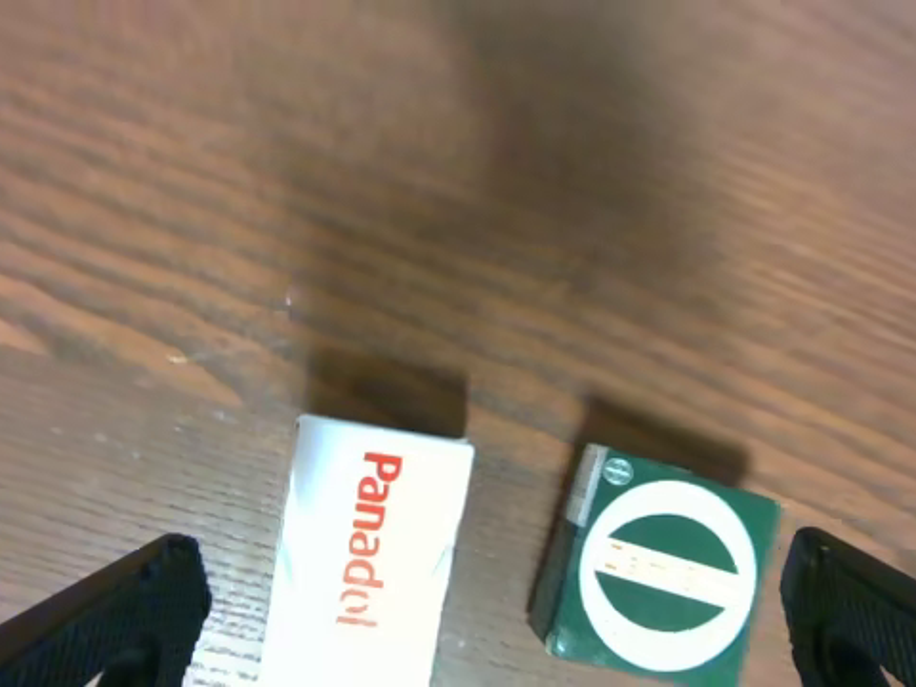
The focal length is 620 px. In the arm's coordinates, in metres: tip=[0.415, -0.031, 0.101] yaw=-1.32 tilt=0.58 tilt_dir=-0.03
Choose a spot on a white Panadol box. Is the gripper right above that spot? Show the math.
White Panadol box: at (380, 478)
Where the gripper would land: (425, 491)
Gap right in the picture ≈ -0.012 m
Gap up in the picture ≈ 0.004 m
Picture right, in the arm's axes = (cos(yaw), sin(yaw)) = (cos(-1.32), sin(-1.32)) = (0.248, -0.969)
Picture up, in the arm's axes = (-sin(yaw), cos(yaw)) = (0.969, 0.248)
Move = gap right × picture right + gap up × picture up = -0.012 × (0.248, -0.969) + 0.004 × (0.969, 0.248) = (0.001, 0.013) m
Target = tip + move = (0.415, -0.031) + (0.001, 0.013) = (0.416, -0.018) m
Distance to move = √(0.001² + 0.013²) = 0.013 m
Lined up (within 0.02 m)? 0.013 < 0.02, so yes
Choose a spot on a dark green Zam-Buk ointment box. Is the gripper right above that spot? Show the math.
Dark green Zam-Buk ointment box: at (655, 563)
Where the gripper would land: (425, 491)
Gap right in the picture ≈ 0.070 m
Gap up in the picture ≈ -0.023 m
Picture right, in the arm's axes = (cos(yaw), sin(yaw)) = (cos(-1.32), sin(-1.32)) = (0.248, -0.969)
Picture up, in the arm's axes = (-sin(yaw), cos(yaw)) = (0.969, 0.248)
Move = gap right × picture right + gap up × picture up = 0.070 × (0.248, -0.969) + (-0.023) × (0.969, 0.248) = (-0.005, -0.074) m
Target = tip + move = (0.415, -0.031) + (-0.005, -0.074) = (0.410, -0.105) m
Distance to move = √((-0.005)² + (-0.074)²) = 0.074 m
Lined up (within 0.02 m)? 0.074 ≥ 0.02, so no
